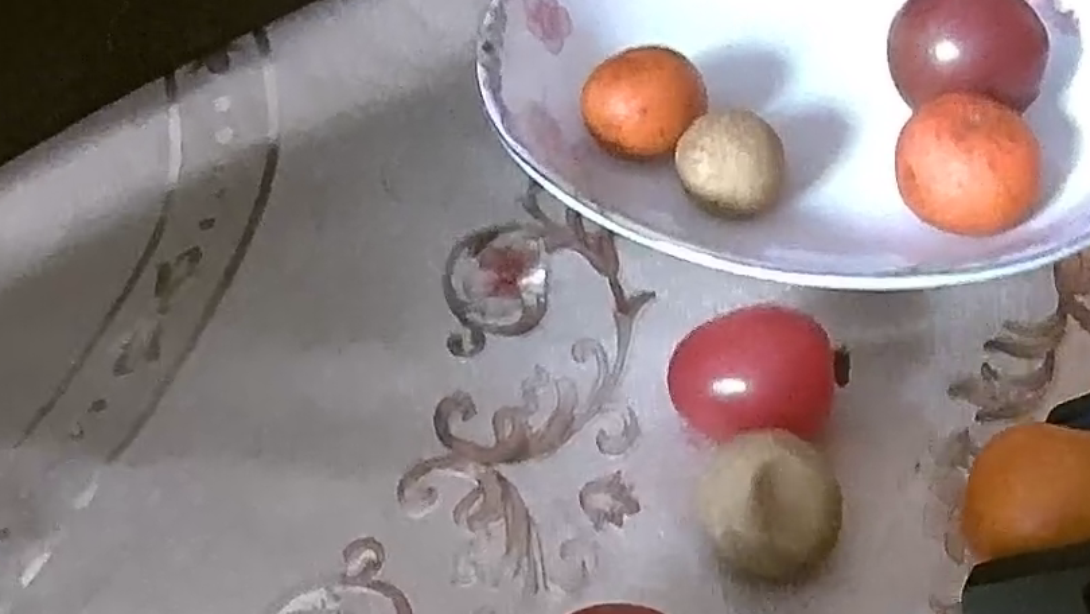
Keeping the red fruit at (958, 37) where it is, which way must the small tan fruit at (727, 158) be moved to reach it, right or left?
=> Right.
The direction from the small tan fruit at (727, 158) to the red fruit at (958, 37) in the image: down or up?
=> Up.
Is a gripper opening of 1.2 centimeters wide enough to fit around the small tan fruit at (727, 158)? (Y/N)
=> N.
